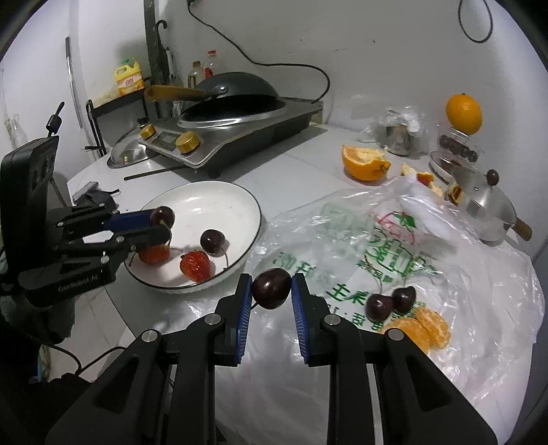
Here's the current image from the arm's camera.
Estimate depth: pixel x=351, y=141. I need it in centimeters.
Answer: Maybe 50.5 cm.
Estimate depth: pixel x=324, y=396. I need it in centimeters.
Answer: Maybe 12.7 cm.
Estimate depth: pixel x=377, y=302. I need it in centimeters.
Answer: Maybe 16.9 cm.
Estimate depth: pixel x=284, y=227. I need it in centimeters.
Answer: Maybe 23.4 cm.
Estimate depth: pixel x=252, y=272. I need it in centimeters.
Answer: Maybe 20.0 cm.
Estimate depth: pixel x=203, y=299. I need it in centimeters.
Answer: Maybe 19.9 cm.
